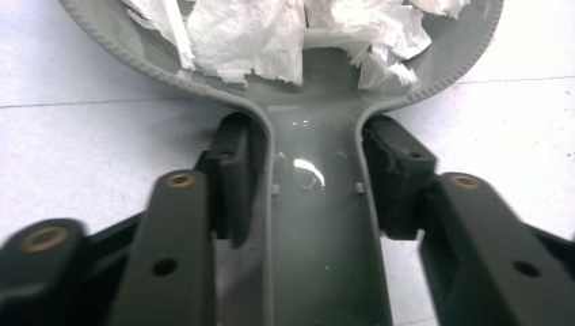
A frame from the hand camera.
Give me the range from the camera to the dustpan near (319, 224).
7.8 centimetres
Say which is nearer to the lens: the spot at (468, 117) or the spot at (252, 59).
the spot at (252, 59)
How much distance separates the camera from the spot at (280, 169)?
8.6 centimetres
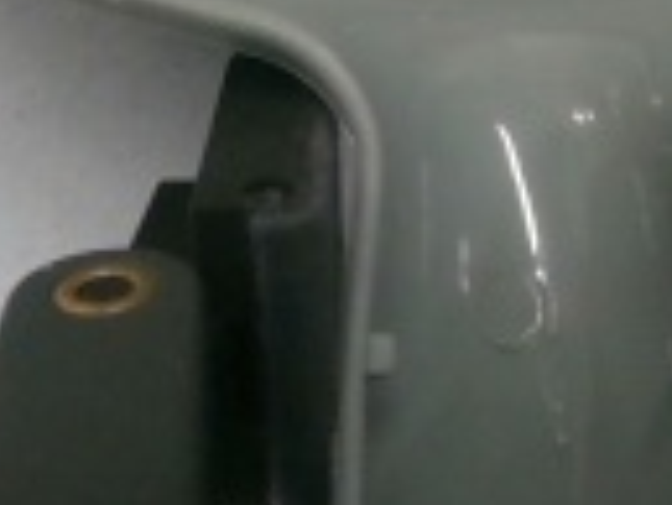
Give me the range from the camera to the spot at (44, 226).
11.7 centimetres
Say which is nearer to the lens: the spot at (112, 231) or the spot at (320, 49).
the spot at (320, 49)
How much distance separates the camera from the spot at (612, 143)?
9.3 centimetres
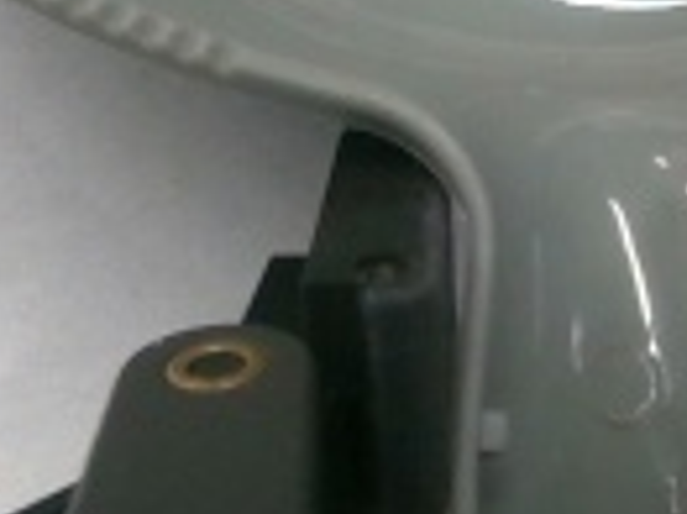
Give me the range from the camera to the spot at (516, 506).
8.5 centimetres
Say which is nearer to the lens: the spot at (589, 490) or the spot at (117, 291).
the spot at (589, 490)
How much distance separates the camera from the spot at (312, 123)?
11.9 centimetres
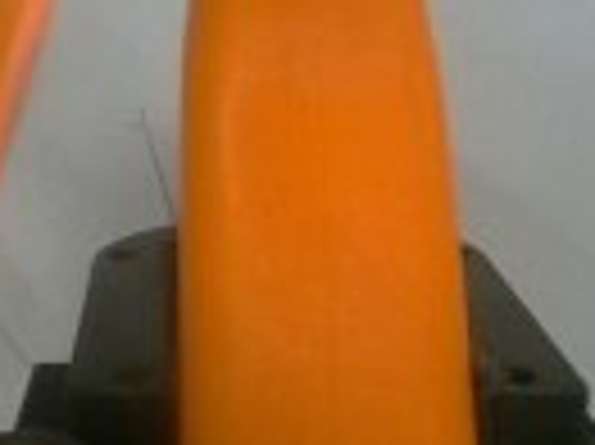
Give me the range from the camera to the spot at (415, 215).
8.3 centimetres
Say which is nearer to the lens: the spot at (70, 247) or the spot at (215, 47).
the spot at (215, 47)
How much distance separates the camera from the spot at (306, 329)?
7.9 centimetres
